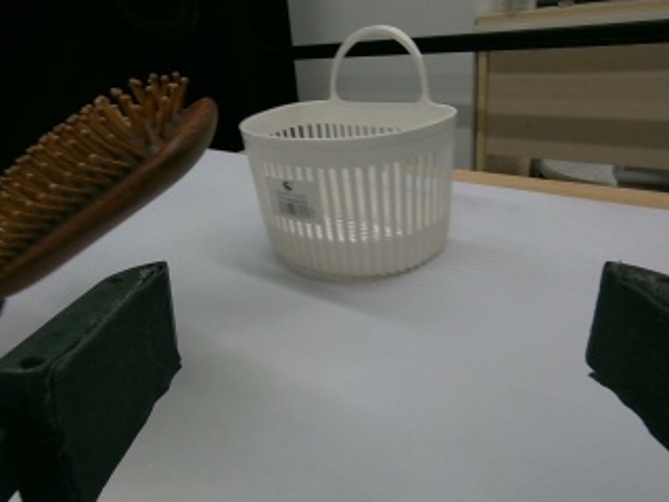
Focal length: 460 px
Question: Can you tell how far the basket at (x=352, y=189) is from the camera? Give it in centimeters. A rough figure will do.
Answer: 28 cm.

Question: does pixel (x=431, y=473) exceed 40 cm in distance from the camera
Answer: No.

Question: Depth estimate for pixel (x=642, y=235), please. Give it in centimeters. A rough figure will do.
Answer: 33 cm.

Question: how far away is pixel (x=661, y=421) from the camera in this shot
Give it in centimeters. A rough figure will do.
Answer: 8 cm.

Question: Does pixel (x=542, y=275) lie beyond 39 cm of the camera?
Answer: No.

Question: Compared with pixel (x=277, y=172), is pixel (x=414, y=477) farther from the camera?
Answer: No.

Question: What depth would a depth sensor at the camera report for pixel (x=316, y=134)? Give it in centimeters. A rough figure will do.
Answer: 40 cm.

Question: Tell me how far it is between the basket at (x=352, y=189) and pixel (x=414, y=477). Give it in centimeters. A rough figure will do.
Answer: 17 cm.

